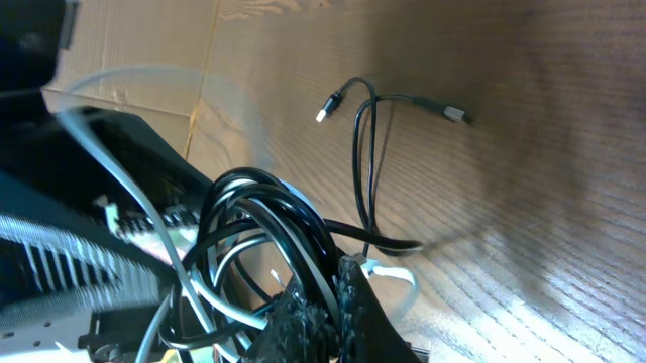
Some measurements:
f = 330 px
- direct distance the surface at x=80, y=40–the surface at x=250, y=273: 26.6 in
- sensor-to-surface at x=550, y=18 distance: 6.0 in
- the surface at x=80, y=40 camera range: 28.1 in
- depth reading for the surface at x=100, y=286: 4.2 in
